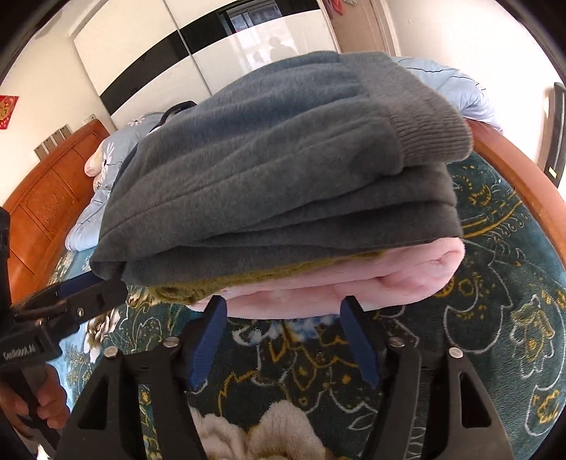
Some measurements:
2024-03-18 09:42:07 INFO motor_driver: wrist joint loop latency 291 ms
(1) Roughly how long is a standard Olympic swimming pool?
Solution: A standard Olympic swimming pool is 50 metres long.
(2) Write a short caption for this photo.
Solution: Folded clothes stacked on a patterned bed
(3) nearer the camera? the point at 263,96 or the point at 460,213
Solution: The point at 263,96.
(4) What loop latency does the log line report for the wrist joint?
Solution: 291 ms
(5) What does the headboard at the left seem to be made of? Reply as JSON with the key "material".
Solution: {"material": "wood"}
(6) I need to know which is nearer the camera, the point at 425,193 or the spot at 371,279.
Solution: The point at 425,193.
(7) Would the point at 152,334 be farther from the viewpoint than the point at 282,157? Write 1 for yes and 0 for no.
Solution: 1
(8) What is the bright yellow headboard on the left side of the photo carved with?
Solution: The headboard is brown, with diamond-like shapes.
